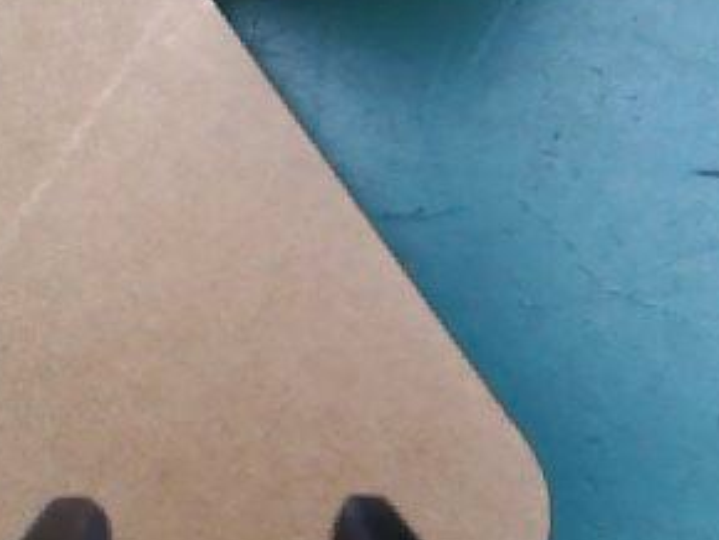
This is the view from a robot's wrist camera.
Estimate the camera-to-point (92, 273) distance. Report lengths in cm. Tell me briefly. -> 19.8 cm, roughly.
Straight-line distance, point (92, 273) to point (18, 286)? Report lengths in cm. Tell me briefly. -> Roughly 1.3 cm in a straight line.
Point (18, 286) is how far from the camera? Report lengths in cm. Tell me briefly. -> Point (18, 286) sits about 19.9 cm away.
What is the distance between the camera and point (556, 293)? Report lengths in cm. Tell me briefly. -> The depth is 20.3 cm.
